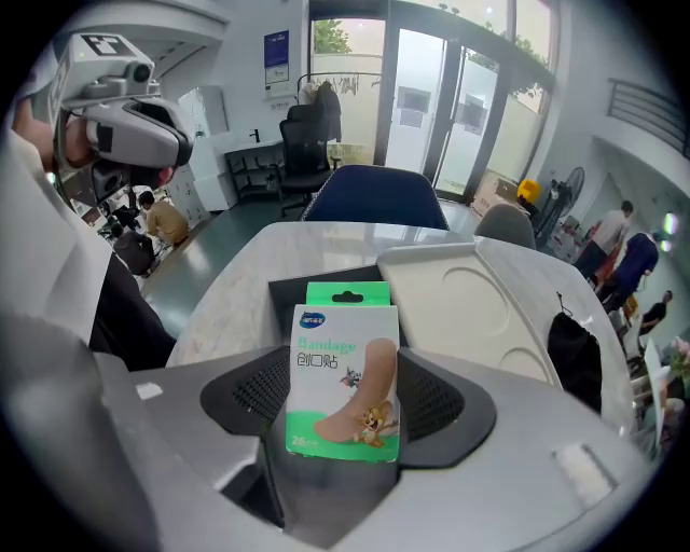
(1) Does this frame include the small package? Answer yes or no.
Solution: yes
(2) How far is point (442, 169) from where the picture was taken (centimetres)?
Solution: 197.5 cm
(3) Of point (341, 192) and point (331, 284), which has the smaller depth?
Solution: point (331, 284)
